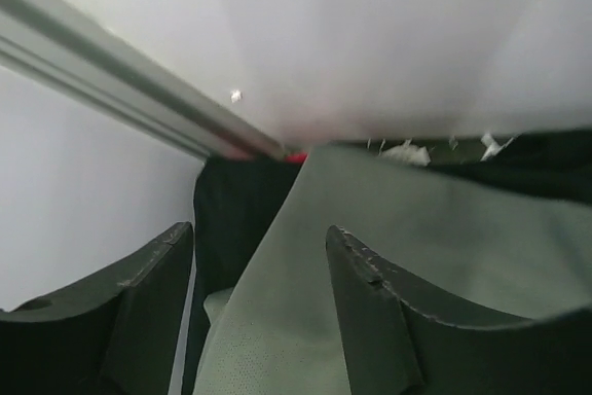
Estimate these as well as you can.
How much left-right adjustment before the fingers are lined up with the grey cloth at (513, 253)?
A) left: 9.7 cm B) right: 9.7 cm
B
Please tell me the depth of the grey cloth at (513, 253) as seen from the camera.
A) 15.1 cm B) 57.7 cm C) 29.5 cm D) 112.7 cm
A
